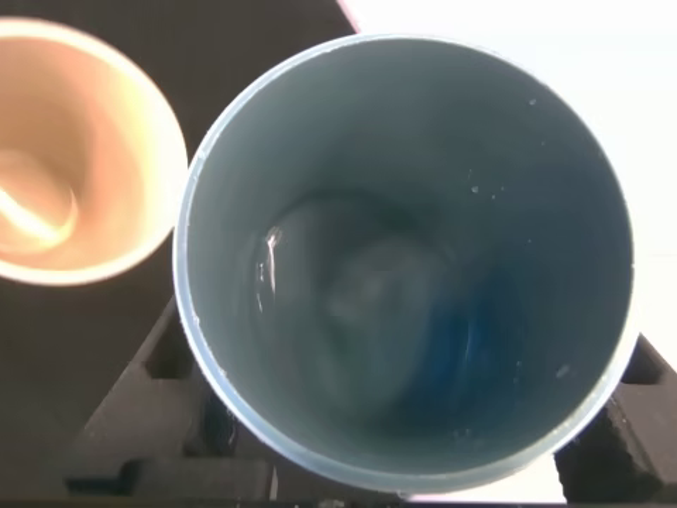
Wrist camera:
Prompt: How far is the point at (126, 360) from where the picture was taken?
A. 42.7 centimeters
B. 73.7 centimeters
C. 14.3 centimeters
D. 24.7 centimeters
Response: D.

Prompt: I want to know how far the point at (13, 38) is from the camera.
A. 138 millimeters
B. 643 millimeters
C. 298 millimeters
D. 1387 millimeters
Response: A.

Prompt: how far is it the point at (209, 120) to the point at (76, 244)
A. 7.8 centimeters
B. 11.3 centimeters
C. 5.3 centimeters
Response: B.

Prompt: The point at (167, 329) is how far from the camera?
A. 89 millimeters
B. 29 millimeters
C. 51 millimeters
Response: A.

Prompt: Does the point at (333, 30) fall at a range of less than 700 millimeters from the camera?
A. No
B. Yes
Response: B.

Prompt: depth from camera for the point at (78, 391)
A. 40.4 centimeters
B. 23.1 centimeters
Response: B.

